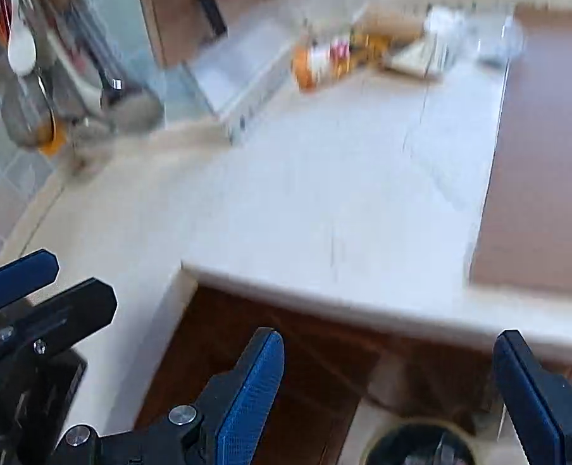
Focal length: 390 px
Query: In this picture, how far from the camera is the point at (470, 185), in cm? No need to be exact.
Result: 38 cm
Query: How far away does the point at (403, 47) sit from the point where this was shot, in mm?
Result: 546 mm
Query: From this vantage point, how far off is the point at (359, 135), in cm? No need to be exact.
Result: 50 cm
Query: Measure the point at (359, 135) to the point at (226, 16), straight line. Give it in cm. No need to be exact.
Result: 25 cm
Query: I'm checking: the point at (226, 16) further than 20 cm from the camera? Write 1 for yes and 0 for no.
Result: 1
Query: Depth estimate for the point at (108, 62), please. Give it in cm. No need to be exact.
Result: 56 cm
